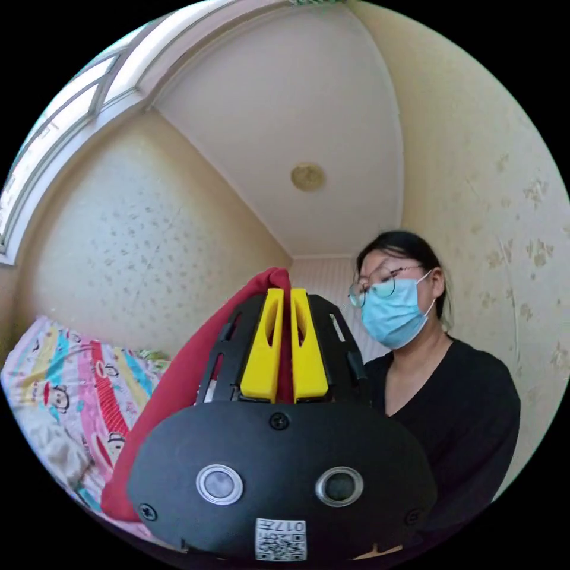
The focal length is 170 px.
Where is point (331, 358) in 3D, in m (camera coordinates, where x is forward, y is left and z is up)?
(0.073, -0.020, -0.032)

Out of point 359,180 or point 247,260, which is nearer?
point 359,180

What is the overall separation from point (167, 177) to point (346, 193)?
2.113 meters

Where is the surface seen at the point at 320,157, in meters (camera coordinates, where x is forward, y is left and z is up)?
(1.450, -0.352, 1.435)

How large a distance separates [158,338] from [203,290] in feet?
2.468

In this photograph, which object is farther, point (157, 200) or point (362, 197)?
point (362, 197)

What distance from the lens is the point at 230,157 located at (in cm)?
159.8

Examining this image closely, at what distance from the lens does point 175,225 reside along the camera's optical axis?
1.478 metres

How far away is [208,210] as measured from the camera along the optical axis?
180.8cm

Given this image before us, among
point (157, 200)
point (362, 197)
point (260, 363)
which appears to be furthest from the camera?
point (362, 197)

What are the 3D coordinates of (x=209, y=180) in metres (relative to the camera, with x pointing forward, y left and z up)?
(1.744, 1.020, 1.416)

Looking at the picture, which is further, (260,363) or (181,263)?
(181,263)

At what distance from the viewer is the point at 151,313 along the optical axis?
1.302m

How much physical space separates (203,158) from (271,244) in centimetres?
177.1

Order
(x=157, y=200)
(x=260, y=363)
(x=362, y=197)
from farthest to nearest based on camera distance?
(x=362, y=197), (x=157, y=200), (x=260, y=363)

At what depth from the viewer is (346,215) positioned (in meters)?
2.152

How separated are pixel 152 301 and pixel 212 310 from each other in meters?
0.741

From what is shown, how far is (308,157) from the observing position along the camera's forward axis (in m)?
1.481

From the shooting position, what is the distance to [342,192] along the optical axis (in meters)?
1.801

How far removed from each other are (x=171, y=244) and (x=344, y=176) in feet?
6.709

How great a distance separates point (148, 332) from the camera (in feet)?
4.128

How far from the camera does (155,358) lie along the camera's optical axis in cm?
113.4

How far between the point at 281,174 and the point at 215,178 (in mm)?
892
